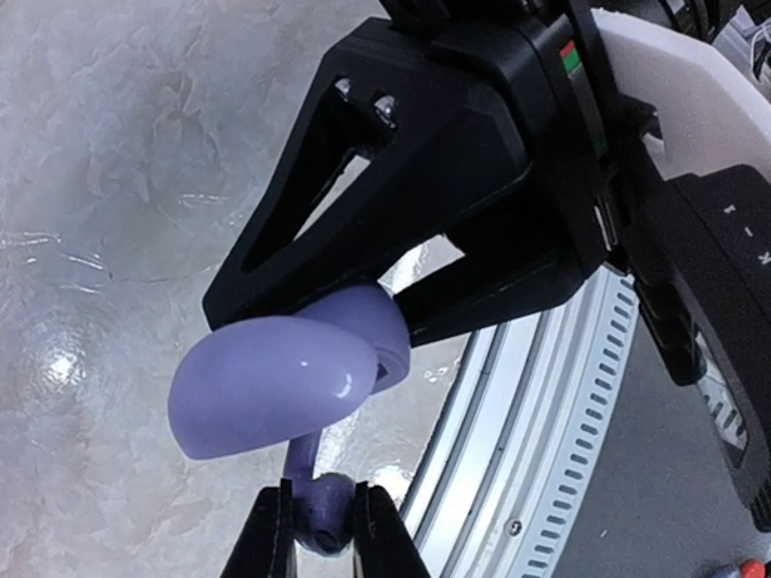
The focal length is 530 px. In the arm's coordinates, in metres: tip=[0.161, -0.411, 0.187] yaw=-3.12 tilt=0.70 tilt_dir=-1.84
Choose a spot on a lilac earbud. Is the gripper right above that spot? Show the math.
Lilac earbud: at (327, 507)
Spot straight below the gripper: (321, 507)
Gap right in the picture ≈ 0.000 m
Gap up in the picture ≈ 0.002 m
Picture right, in the arm's axes = (cos(yaw), sin(yaw)) = (cos(-3.12), sin(-3.12)) = (-1.000, -0.022)
Picture up, in the arm's axes = (-sin(yaw), cos(yaw)) = (0.022, -1.000)
Move = gap right × picture right + gap up × picture up = 0.000 × (-1.000, -0.022) + 0.002 × (0.022, -1.000) = (0.000, -0.002) m
Target = tip + move = (0.161, -0.411) + (0.000, -0.002) = (0.161, -0.413) m
Length of the move = √(0.000² + (-0.002)²) = 0.002 m
Lined up (within 0.02 m)? 0.002 < 0.02, so yes
